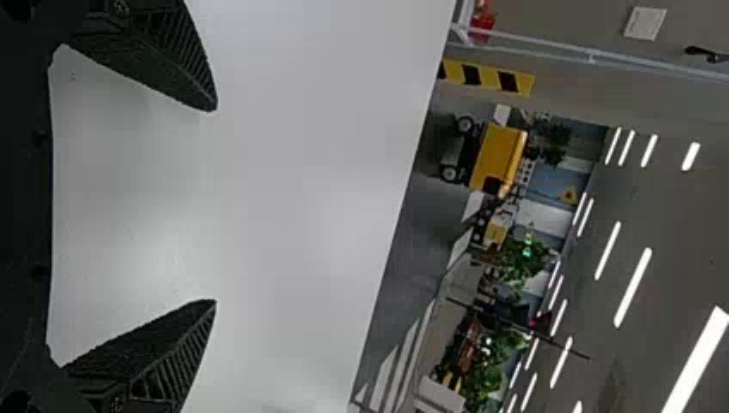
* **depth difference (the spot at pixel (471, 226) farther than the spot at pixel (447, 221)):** 2.32m
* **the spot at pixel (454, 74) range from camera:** 2.01m
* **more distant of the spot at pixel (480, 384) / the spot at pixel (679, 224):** the spot at pixel (480, 384)
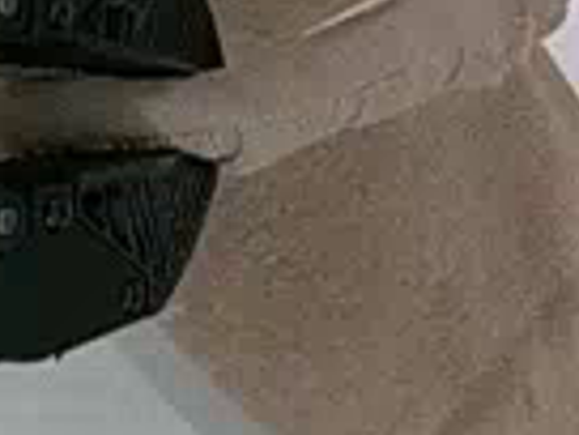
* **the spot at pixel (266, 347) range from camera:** 0.31m
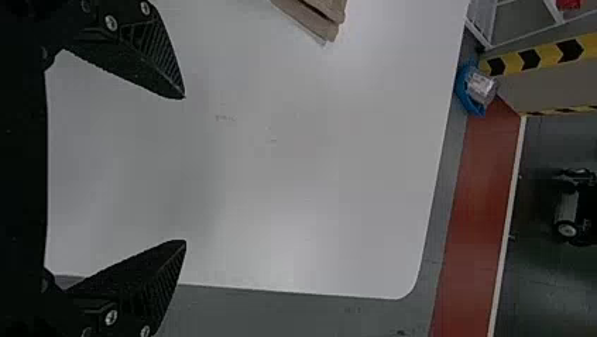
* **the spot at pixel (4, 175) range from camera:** 0.09m
